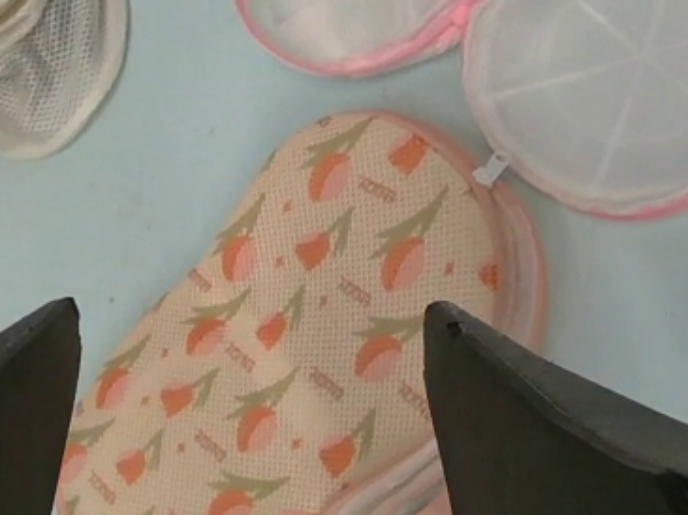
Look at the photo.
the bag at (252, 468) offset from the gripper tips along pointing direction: 0.067 m
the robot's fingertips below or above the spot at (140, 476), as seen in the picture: above
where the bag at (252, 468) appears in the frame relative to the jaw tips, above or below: below
